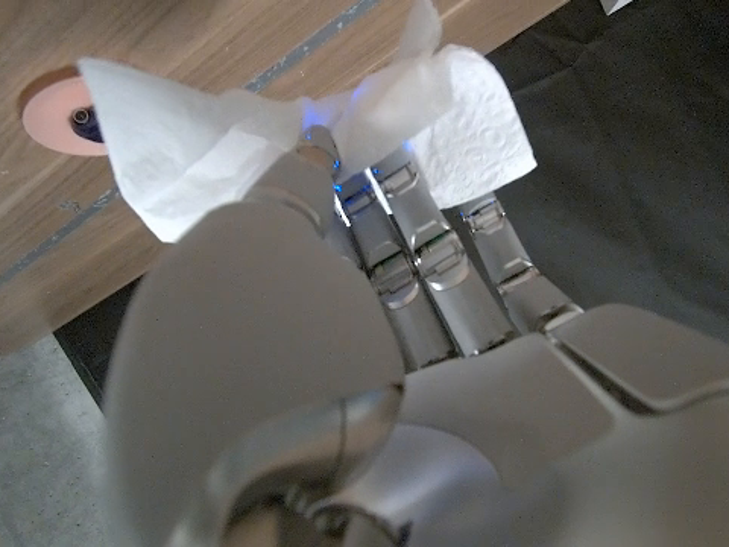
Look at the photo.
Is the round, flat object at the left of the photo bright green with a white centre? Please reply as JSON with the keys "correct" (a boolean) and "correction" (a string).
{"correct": false, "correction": "The round, flat object is pink with a dark centre."}

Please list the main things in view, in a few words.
Robotic hand, white paper, wooden surface, pink disc, black fabric, grey floor

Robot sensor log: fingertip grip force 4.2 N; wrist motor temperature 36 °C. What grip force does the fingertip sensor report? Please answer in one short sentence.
The fingertip sensor reports a grip force of 4.2 N.

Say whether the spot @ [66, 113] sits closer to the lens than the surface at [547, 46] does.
yes

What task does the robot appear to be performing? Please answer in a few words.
Handling thin white paper

